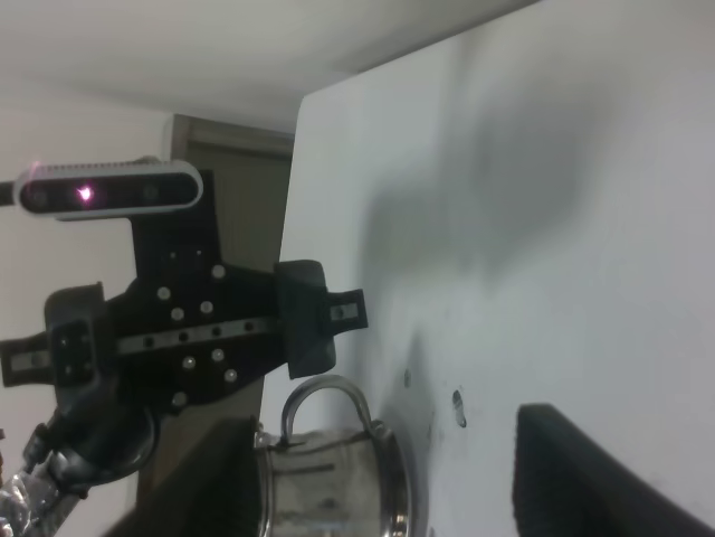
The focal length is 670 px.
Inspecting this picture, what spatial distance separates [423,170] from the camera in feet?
1.42

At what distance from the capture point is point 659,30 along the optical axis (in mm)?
264

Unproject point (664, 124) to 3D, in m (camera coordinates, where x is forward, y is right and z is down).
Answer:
(0.256, 0.116, -0.056)

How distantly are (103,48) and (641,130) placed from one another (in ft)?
1.74

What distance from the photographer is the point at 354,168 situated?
22.48 inches

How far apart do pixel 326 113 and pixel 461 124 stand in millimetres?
307

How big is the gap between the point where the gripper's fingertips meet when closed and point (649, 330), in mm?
167

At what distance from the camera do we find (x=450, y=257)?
0.39m

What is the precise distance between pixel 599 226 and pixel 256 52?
392mm

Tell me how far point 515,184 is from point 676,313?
0.12 m

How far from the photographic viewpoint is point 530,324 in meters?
0.32

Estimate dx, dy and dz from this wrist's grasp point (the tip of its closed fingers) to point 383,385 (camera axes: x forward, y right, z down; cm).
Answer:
(33.8, 1.5, 4.6)

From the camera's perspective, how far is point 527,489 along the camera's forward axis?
0.366 feet

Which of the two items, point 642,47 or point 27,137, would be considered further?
point 27,137

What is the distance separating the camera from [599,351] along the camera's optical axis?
0.897ft

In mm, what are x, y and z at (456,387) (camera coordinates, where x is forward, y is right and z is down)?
(369, 56, 63)

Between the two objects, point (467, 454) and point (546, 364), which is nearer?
point (546, 364)

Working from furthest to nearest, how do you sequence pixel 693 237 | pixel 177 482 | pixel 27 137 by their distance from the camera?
pixel 27 137 > pixel 693 237 > pixel 177 482

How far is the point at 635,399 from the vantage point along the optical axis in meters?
0.25

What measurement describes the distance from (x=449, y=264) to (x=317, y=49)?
0.844 feet

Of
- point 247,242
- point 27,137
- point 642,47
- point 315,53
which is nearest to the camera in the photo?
point 642,47

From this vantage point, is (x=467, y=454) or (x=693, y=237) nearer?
(x=693, y=237)

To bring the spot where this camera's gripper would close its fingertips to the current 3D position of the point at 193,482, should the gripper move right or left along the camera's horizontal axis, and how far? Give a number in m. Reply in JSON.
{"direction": "left", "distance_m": 0.027}

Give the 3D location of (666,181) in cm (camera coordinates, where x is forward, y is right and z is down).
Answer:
(25.2, 11.5, -3.4)

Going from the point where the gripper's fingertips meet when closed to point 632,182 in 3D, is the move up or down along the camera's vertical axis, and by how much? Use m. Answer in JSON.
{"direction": "up", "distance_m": 0.066}

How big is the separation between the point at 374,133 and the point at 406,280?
147 mm

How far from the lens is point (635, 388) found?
0.25 meters
